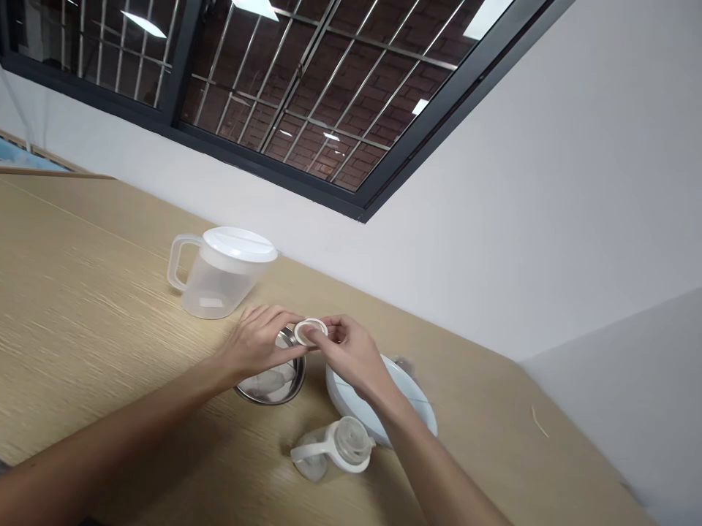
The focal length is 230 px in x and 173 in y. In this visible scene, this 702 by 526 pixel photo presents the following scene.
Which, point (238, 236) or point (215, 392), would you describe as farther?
point (238, 236)

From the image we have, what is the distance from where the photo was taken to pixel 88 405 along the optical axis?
0.600 feet

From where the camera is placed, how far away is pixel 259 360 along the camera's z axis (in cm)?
25.3

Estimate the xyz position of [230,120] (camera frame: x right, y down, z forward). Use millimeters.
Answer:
(-848, -1376, 1451)

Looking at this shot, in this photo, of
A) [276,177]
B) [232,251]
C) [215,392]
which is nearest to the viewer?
[215,392]

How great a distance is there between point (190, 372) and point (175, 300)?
0.734 feet

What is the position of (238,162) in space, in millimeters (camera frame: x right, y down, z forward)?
(-384, -473, 718)

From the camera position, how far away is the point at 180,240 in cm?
29.8

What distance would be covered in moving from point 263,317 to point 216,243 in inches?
6.67

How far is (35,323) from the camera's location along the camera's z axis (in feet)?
0.66

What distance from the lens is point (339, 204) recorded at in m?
0.80

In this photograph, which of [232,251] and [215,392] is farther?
[232,251]

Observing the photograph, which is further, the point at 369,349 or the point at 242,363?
the point at 369,349

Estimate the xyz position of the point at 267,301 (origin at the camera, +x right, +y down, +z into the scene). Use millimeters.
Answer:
(-213, 133, 561)

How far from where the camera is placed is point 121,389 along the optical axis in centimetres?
21.5

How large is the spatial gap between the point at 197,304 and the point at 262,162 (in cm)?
66.9

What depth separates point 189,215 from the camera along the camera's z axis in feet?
2.39

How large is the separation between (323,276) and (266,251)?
1.520 ft

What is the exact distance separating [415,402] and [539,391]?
0.68m

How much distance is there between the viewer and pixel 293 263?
0.79 meters

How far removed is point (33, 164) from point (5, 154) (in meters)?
0.15

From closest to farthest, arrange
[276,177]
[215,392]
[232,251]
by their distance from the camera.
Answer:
[215,392] → [232,251] → [276,177]

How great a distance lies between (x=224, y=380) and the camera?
0.758 feet
